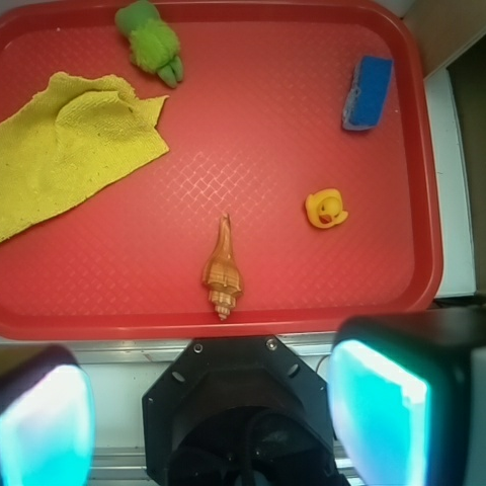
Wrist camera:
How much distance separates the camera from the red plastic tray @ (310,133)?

Seen from the camera, the red plastic tray @ (310,133) lies at a depth of 31.4 cm.

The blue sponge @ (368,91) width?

For the blue sponge @ (368,91), the width is 3.3 cm.

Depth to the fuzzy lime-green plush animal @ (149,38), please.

The fuzzy lime-green plush animal @ (149,38) is at a depth of 28.9 cm.

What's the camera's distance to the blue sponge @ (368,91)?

Looking through the camera, the blue sponge @ (368,91) is about 29.1 cm away.

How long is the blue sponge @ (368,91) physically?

The real-world length of the blue sponge @ (368,91) comes to approximately 6.9 cm.

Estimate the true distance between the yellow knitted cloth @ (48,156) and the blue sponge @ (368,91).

A straight line from the yellow knitted cloth @ (48,156) to the blue sponge @ (368,91) would be 29.7 cm long.

